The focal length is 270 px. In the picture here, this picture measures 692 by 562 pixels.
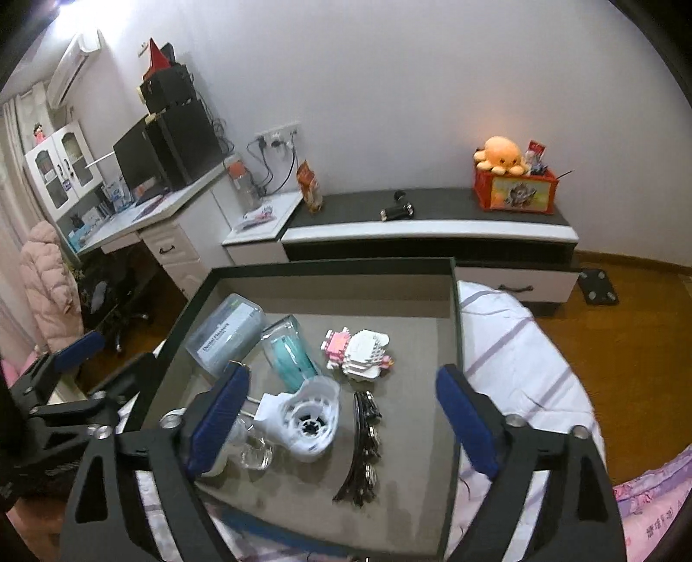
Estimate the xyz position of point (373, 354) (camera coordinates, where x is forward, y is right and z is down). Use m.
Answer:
(0.210, 0.026, 0.046)

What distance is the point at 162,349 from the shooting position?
0.763 feet

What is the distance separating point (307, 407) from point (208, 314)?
0.636ft

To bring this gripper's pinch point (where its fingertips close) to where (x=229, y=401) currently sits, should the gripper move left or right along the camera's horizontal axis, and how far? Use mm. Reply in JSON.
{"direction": "left", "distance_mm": 42}

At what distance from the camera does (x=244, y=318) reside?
264mm

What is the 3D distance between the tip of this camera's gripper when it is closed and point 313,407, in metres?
0.07

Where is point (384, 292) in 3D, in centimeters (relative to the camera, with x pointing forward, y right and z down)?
(26.5, 4.4, -0.4)

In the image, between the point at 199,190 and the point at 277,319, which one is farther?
the point at 199,190

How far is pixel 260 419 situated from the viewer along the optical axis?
0.540ft

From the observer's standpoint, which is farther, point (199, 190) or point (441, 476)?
point (199, 190)

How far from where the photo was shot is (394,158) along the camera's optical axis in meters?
1.03

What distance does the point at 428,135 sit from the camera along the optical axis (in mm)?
916

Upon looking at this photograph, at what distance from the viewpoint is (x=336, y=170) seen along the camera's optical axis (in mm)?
1134

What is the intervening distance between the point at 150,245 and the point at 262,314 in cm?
107.6

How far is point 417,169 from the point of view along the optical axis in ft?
3.42

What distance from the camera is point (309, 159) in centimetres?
111.8

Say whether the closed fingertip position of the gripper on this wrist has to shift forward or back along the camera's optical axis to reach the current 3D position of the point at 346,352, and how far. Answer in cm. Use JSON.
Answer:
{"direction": "forward", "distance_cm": 8.5}

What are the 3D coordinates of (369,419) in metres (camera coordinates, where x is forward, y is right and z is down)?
(0.186, 0.022, 0.093)

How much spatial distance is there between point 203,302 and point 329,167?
103.6cm

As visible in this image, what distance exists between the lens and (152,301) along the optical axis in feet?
5.80

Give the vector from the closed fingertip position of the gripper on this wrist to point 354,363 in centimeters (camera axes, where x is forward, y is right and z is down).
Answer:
(7.9, 1.0, 1.7)

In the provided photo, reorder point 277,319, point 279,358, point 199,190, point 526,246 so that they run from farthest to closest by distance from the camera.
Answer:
1. point 199,190
2. point 526,246
3. point 277,319
4. point 279,358

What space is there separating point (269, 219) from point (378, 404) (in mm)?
1040

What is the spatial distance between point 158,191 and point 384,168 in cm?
117.8

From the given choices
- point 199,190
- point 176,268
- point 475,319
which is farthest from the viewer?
point 176,268

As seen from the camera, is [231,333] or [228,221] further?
[228,221]

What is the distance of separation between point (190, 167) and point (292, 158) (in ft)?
1.55
